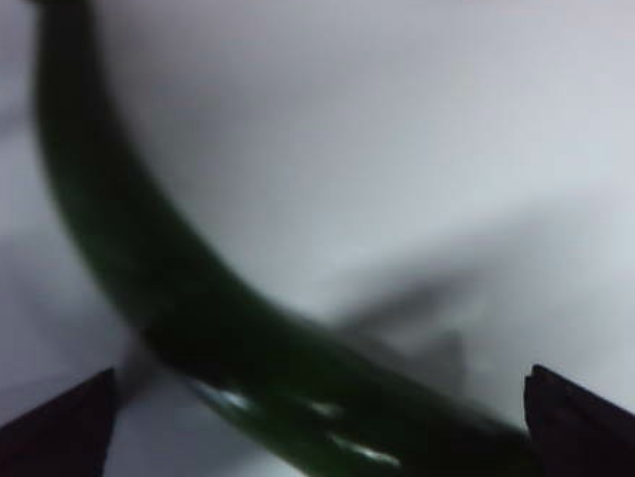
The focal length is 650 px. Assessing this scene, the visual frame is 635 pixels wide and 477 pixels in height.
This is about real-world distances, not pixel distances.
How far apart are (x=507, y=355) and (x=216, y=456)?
0.237 feet

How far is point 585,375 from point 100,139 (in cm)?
12.6

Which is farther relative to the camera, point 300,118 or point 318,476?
point 300,118

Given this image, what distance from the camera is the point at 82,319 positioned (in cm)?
13.7

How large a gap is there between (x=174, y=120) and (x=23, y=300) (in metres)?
0.049

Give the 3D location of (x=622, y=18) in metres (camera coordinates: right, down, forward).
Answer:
(0.078, -0.056, 0.169)

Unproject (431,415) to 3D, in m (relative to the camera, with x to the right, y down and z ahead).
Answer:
(0.022, 0.034, 0.123)

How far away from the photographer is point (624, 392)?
0.164 m

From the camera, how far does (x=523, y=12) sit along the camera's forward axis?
6.39 inches

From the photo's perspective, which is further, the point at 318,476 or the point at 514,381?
the point at 514,381

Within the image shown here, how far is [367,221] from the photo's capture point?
152 mm

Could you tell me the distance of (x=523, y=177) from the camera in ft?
0.527

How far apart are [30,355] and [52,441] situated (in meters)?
0.039

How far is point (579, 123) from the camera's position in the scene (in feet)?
0.539

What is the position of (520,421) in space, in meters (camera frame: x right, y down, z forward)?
(0.049, 0.044, 0.155)

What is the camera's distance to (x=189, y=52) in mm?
147

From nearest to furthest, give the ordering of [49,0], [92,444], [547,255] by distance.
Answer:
[92,444] < [49,0] < [547,255]

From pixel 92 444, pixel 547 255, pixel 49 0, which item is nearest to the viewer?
pixel 92 444

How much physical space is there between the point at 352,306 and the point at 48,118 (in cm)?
7.6

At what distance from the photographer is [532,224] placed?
16.1 cm

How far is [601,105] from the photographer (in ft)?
0.544

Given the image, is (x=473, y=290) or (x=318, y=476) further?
(x=473, y=290)

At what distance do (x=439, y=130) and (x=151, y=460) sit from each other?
0.323ft
